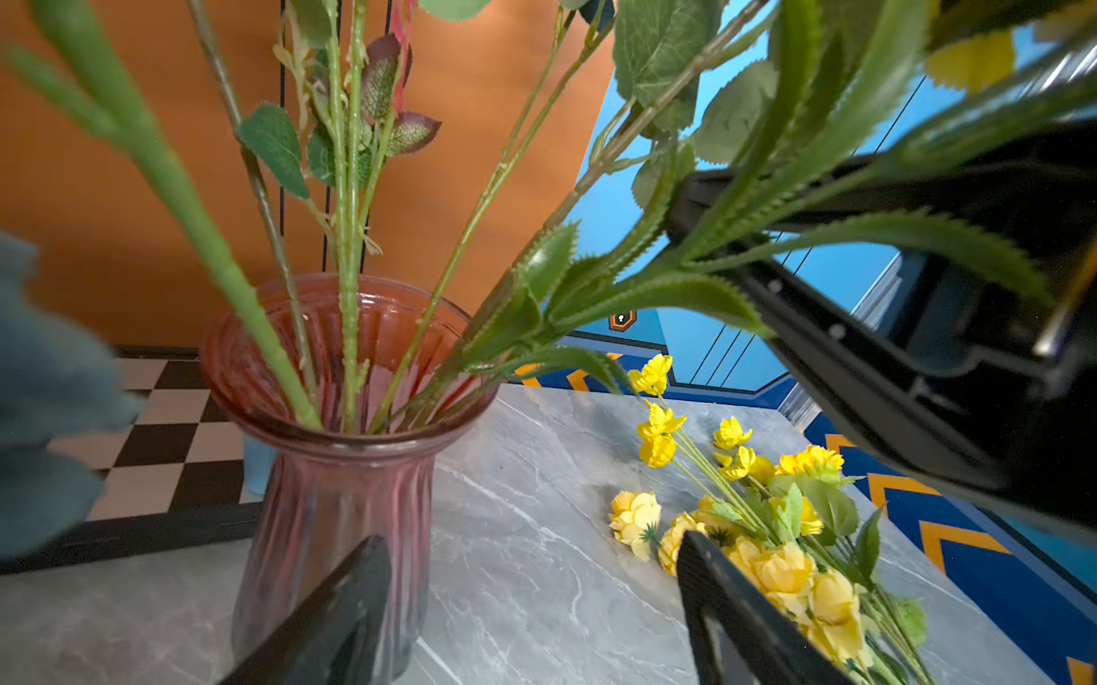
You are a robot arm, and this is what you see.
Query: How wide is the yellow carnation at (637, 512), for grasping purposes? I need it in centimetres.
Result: 4.2 centimeters
